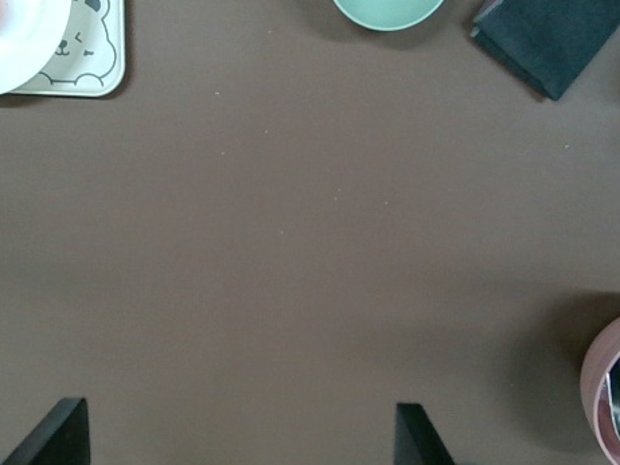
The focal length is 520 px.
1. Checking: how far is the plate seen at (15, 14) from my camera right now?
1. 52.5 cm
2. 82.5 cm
1
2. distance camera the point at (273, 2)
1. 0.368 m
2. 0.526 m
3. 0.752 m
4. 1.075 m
2
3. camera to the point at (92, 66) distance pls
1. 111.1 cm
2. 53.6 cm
2
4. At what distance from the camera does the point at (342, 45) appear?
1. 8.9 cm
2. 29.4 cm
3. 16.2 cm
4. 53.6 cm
4
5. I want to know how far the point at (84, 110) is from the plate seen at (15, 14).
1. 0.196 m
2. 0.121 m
2
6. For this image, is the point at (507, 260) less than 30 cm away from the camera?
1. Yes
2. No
2
